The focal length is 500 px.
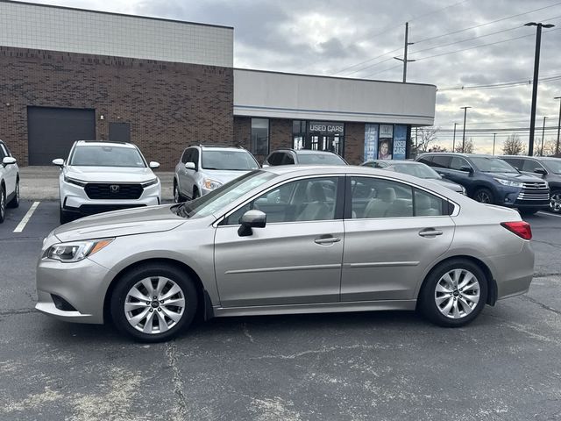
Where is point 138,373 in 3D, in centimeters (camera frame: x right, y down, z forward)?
(-106, 122, 372)

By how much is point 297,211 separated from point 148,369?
1.83 meters

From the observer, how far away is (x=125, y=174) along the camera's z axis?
9438 mm

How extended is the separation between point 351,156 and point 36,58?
17.2m

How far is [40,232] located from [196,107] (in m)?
16.2

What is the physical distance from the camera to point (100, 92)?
22.7 meters

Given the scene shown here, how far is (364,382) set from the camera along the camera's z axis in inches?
145

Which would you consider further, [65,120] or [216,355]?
[65,120]

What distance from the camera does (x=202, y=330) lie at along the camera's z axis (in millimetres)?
4578

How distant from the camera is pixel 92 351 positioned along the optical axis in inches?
160

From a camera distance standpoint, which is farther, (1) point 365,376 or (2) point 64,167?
(2) point 64,167

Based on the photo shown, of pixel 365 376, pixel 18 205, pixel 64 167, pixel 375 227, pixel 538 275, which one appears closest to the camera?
pixel 365 376

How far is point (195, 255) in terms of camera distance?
4180 millimetres

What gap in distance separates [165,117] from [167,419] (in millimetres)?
22081

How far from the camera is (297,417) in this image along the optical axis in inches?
126

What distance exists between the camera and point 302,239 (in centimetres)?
439

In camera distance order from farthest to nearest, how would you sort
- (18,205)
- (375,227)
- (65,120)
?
(65,120), (18,205), (375,227)

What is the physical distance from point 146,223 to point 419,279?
2563mm

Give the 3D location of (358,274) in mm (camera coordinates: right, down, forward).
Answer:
(708, 588, 4539)

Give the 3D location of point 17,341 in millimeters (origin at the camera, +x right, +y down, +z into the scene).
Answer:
(-2235, 1112, 4223)

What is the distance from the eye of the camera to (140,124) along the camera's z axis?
77.3ft

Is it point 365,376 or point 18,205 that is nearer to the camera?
point 365,376

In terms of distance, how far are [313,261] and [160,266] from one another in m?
1.32
